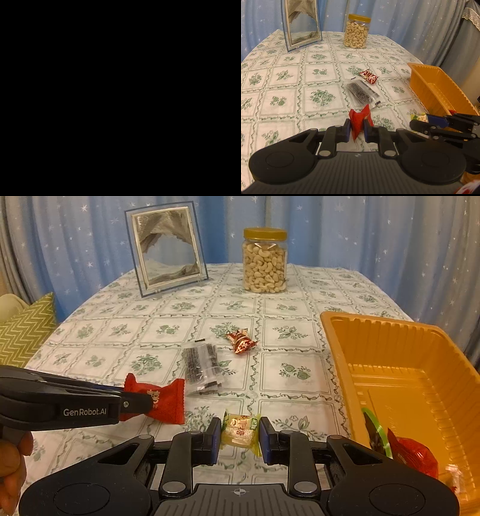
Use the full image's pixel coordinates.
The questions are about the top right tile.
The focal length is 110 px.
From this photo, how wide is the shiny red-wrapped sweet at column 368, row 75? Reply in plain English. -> To fit around the shiny red-wrapped sweet at column 368, row 75, the fingers should spread 0.025m.
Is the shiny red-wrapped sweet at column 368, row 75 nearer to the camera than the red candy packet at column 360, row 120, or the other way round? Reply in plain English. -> Of the red candy packet at column 360, row 120 and the shiny red-wrapped sweet at column 368, row 75, nearest the camera position is the red candy packet.
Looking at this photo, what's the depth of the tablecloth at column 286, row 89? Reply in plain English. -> The picture puts the tablecloth at column 286, row 89 at a depth of 0.216m.
